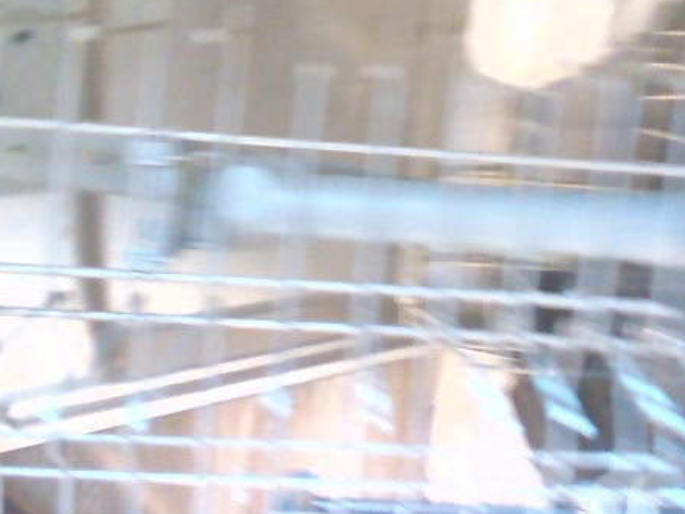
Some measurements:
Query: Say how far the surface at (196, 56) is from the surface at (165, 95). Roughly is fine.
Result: 31 millimeters
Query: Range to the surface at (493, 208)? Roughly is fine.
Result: 396 millimeters
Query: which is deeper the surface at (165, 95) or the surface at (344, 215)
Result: the surface at (165, 95)
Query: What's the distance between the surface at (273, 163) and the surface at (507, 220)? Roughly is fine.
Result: 103 millimeters
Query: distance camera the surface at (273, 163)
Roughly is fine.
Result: 386 millimeters
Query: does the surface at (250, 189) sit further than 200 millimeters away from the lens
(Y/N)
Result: Y
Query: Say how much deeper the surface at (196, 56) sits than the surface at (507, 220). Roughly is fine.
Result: 189 millimeters
